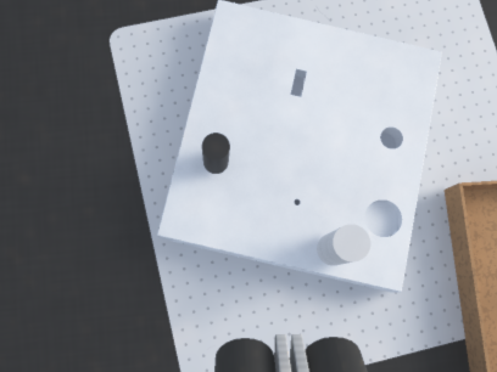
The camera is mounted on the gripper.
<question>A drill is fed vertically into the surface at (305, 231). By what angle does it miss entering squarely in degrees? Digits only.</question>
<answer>0</answer>
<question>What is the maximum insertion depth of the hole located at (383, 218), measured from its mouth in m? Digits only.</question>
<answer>0.007</answer>
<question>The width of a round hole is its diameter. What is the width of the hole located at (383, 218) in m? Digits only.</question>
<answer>0.029</answer>
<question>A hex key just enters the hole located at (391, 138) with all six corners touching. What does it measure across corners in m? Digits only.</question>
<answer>0.018</answer>
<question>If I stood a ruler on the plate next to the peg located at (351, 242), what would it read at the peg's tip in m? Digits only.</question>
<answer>0.044</answer>
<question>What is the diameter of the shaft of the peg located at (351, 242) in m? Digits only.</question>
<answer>0.025</answer>
